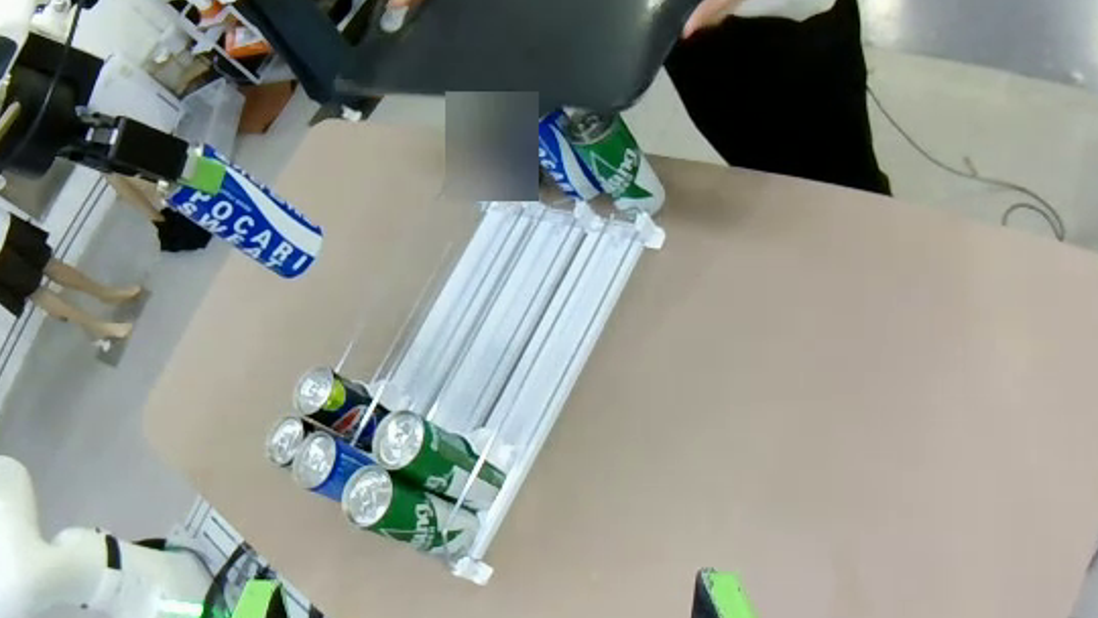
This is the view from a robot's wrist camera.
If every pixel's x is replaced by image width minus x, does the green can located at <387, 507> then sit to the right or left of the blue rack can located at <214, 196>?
left
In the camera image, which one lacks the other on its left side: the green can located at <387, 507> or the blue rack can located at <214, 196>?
the blue rack can
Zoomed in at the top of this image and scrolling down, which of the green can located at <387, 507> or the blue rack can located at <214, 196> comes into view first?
the blue rack can
